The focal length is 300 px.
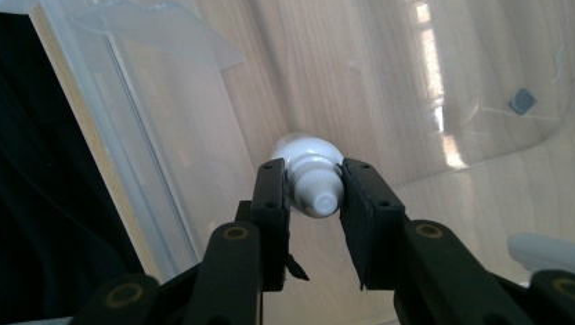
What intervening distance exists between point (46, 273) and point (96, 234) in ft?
0.13

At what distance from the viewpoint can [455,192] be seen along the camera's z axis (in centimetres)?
17.0

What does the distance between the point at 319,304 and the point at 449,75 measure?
15.3 cm

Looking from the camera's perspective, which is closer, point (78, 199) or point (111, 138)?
point (111, 138)

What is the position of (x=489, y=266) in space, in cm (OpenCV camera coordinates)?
(12.1, 6.2, 17.8)

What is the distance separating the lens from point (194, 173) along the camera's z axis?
17.3 cm

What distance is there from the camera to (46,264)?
206mm

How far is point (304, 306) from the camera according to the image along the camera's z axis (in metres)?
0.19

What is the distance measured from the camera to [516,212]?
17.1 centimetres

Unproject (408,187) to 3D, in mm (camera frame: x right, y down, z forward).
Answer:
(69, 14, 170)

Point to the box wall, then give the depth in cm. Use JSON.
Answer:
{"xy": [155, 147], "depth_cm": 17.1}

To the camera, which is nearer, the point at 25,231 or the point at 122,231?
the point at 25,231

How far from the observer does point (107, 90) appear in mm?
165

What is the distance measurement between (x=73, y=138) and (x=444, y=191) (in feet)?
0.74

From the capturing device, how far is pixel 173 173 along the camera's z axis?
0.17 meters

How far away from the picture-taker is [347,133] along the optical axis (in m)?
0.17

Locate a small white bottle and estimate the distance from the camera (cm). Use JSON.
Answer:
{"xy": [310, 179], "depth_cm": 9.4}

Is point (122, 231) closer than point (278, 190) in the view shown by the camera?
No

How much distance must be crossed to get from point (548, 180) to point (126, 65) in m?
0.24
